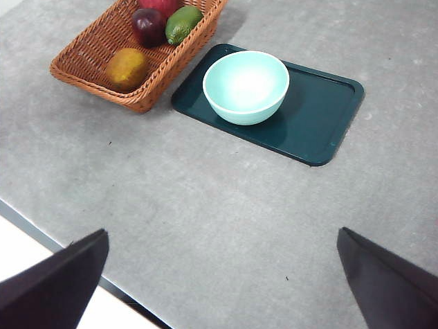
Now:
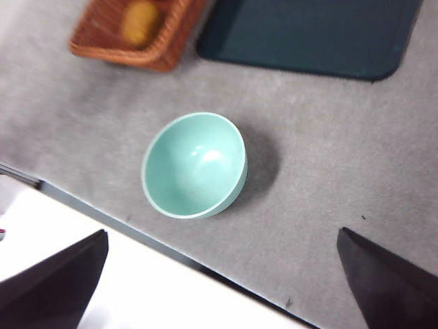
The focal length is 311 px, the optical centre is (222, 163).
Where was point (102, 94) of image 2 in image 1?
[69, 117]
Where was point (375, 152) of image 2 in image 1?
[304, 223]
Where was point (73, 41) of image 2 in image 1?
[54, 62]
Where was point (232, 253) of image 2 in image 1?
[168, 294]
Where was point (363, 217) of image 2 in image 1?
[287, 278]
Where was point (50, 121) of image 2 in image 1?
[8, 130]
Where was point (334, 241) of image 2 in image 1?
[260, 295]
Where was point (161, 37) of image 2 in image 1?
[143, 85]
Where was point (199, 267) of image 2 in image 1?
[133, 304]
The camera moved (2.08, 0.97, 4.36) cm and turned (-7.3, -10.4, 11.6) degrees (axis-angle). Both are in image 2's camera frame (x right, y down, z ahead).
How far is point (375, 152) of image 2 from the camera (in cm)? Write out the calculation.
Same point in image 1: (304, 223)
Lens distortion: small
Without the rotation = (304, 223) rotated by (7.3, 10.4, -11.6) degrees = (373, 161)
Parallax in y = 161 - 152 = 9 px, too small to triangulate
Estimated depth ~ 31.5 cm
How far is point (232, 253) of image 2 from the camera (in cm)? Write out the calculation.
Same point in image 1: (168, 294)
Lens distortion: small
Without the rotation = (168, 294) rotated by (7.3, 10.4, -11.6) degrees = (248, 251)
Parallax in x = 248 - 232 = 16 px
Pixels from centre = 248 - 222 = 26 px
Depth = (focal length * move right - pixels from centre * move ahead) / parallax = (311 * 2.08 - 26 * 4.36) / 16 = (646.88 - 113.36) / 16 = 533.52 / 16 = 33.3 cm
